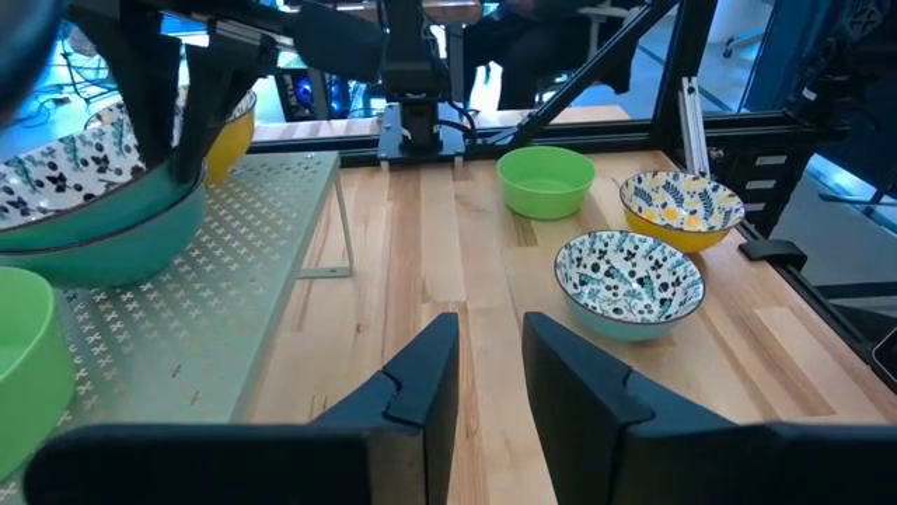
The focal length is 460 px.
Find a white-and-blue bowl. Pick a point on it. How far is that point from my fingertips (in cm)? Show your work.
Where the fingertips would meet: at (493, 336), depth ≈ 11.0 cm
White-and-blue bowl: at (631, 281), depth ≈ 43.3 cm
Ahead = object depth − fingertip depth = 43.3 − 11.0 = 32.3 cm
Right of the fingertips ≈ 16.1 cm
Down from the fingertips ≈ 0.4 cm
Distance = √(ahead² + right² + down²) = √(32.3² + 16.1² + 0.4²) = 36.1 cm
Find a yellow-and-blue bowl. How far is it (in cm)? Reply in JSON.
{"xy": [683, 209], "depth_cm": 52.0}
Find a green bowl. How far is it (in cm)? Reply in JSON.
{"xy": [547, 174], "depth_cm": 59.9}
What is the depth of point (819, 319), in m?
0.412
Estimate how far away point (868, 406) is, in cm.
34.2
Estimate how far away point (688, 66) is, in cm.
61.2
